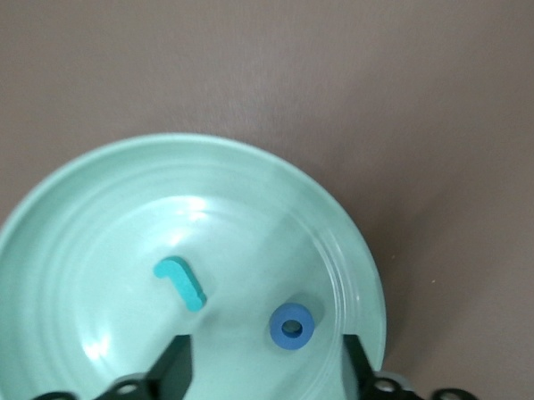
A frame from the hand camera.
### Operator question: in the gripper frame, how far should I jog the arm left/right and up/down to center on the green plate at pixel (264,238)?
0.2 cm left, 4.9 cm up

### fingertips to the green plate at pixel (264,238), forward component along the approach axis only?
2.5 cm

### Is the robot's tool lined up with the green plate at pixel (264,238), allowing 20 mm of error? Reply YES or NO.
NO

